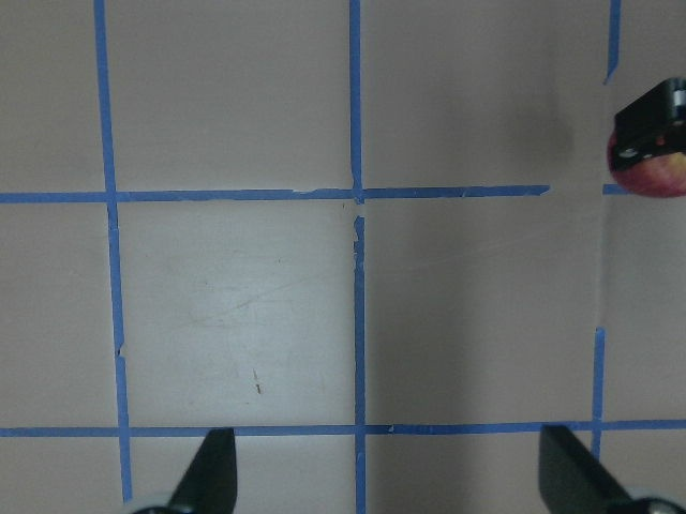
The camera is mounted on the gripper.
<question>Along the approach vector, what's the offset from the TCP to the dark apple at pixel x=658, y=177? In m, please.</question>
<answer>Around 0.238 m.</answer>
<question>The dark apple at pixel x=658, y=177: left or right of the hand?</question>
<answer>Right.</answer>
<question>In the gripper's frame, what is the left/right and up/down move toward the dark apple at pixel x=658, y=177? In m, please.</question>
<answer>Right 0.228 m and up 0.095 m.</answer>
